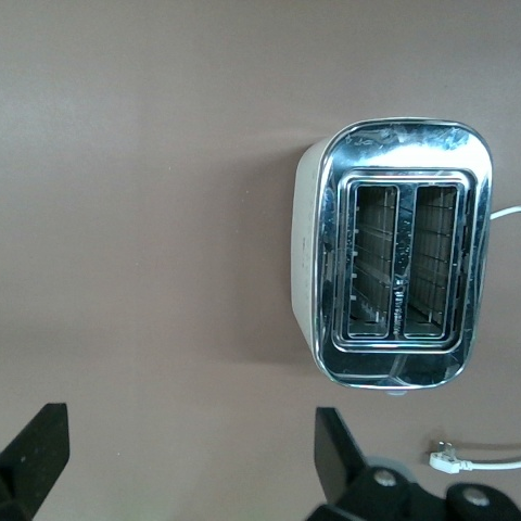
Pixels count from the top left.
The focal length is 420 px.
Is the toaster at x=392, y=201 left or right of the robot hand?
right

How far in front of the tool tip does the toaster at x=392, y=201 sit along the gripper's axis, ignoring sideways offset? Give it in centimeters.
roughly 23 cm

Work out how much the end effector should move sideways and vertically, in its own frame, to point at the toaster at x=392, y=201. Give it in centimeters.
right 17 cm, then up 9 cm

